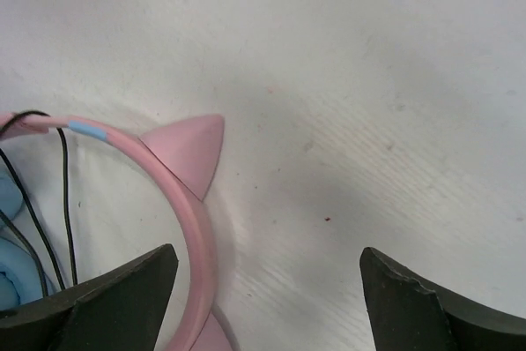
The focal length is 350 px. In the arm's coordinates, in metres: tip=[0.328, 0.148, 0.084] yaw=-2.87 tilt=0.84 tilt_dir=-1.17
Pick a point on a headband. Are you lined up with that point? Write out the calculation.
Headband: at (196, 234)
Where the gripper would land if it went straight down: (286, 237)
Offset right in the image ≈ -0.050 m
Offset up in the image ≈ 0.004 m
Image right, in the arm's axes = (cos(yaw), sin(yaw)) = (cos(-2.87), sin(-2.87)) = (-0.963, -0.268)
Image up, in the arm's axes = (-sin(yaw), cos(yaw)) = (0.268, -0.963)
Move = offset right × image right + offset up × image up = -0.050 × (-0.963, -0.268) + 0.004 × (0.268, -0.963) = (0.049, 0.010) m
New position = tip + move = (0.328, 0.148) + (0.049, 0.010) = (0.377, 0.158) m
Distance to move = √(0.049² + 0.010²) = 0.050 m
Lined up (within 0.02 m)? 0.050 ≥ 0.02, so no
